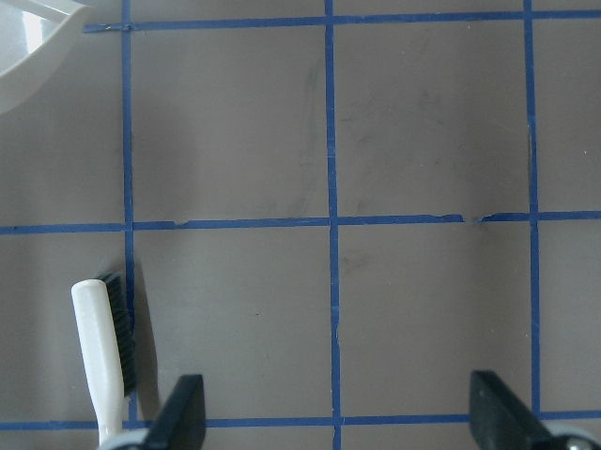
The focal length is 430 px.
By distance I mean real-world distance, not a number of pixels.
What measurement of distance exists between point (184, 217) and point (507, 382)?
1.416ft

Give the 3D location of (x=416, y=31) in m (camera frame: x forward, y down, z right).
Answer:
(0.509, -0.225, 0.130)

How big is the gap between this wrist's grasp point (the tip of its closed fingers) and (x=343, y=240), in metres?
0.359

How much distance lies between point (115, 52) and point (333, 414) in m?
0.504

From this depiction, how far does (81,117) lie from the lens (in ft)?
1.691

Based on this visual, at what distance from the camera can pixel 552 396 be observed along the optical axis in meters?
0.513

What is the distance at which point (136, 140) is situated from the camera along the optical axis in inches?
20.29

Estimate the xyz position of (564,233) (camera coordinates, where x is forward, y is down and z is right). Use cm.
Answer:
(51.1, 1.4, 30.5)

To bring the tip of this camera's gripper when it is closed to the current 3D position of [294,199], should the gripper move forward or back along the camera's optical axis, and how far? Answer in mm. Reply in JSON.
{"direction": "forward", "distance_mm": 355}

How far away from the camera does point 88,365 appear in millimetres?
467

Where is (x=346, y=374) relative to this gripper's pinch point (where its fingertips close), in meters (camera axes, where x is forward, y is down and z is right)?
(0.357, 0.122, 0.037)

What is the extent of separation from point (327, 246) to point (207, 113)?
212mm

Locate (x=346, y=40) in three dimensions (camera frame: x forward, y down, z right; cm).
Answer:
(51.1, -21.4, 4.7)

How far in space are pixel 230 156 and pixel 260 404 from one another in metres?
0.299

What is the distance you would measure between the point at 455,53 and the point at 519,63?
0.076 m

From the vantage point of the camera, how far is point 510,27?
50.8cm

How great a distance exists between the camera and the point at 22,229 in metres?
0.520

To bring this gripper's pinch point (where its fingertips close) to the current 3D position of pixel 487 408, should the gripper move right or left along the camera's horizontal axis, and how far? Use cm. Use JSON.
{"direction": "right", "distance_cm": 4.5}

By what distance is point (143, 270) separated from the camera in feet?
1.700

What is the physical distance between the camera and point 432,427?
0.516m

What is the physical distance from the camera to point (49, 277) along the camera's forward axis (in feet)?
1.707

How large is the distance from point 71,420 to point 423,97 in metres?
0.573
